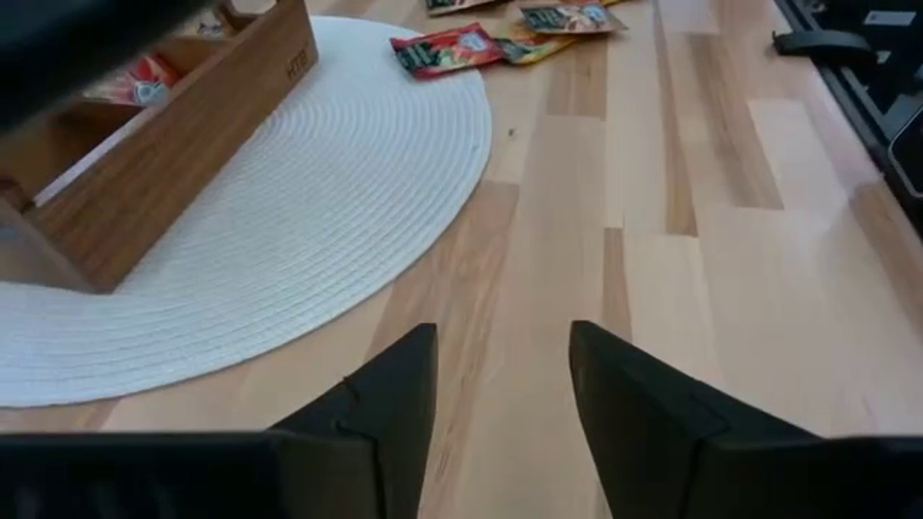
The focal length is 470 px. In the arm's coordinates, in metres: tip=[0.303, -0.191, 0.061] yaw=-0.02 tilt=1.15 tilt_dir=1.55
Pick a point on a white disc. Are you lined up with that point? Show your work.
White disc: at (341, 189)
Where the gripper would land, going straight down: (490, 475)
Error right in the image ≈ -0.080 m
Error up in the image ≈ 0.154 m
Image right, in the arm's axes = (cos(yaw), sin(yaw)) = (cos(-0.02), sin(-0.02)) = (1.000, -0.020)
Image up, in the arm's axes = (-sin(yaw), cos(yaw)) = (0.020, 1.000)
Move = error right × image right + error up × image up = -0.080 × (1.000, -0.020) + 0.154 × (0.020, 1.000) = (-0.077, 0.156) m
Goal = tip + move = (0.303, -0.191) + (-0.077, 0.156) = (0.226, -0.035) m
Distance to move = √((-0.077)² + 0.156²) = 0.174 m
Lined up (within 0.02 m)? 0.174 ≥ 0.02, so no
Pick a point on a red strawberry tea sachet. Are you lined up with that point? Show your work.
Red strawberry tea sachet: at (440, 52)
Where the gripper would land, going straight down: (490, 475)
Error right in the image ≈ -0.030 m
Error up in the image ≈ 0.298 m
Image right, in the arm's axes = (cos(yaw), sin(yaw)) = (cos(-0.02), sin(-0.02)) = (1.000, -0.020)
Image up, in the arm's axes = (-sin(yaw), cos(yaw)) = (0.020, 1.000)
Move = error right × image right + error up × image up = -0.030 × (1.000, -0.020) + 0.298 × (0.020, 1.000) = (-0.024, 0.299) m
Goal = tip + move = (0.303, -0.191) + (-0.024, 0.299) = (0.279, 0.108) m
Distance to move = √((-0.024)² + 0.299²) = 0.300 m
Lined up (within 0.02 m)? 0.300 ≥ 0.02, so no
